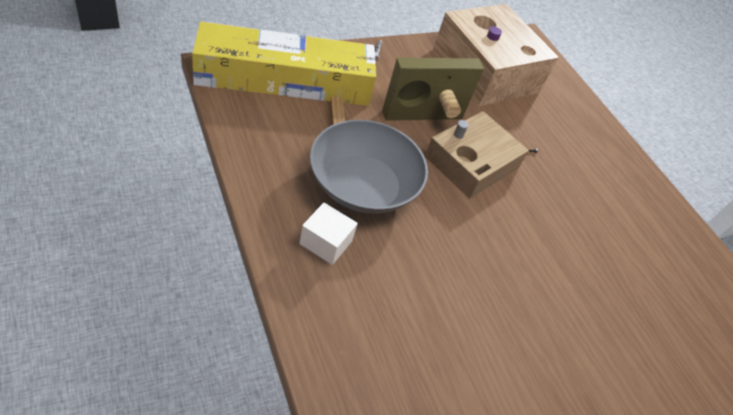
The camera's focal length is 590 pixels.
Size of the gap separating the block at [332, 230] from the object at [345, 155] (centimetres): 1.3
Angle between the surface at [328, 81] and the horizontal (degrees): 90
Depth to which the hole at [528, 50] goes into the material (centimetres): 0.9
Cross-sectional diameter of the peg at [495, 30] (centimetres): 2.1
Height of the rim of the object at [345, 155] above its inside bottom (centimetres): 4.0
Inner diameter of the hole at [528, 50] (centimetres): 2.6
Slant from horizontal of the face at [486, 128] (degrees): 0
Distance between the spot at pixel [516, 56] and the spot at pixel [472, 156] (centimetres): 20.7
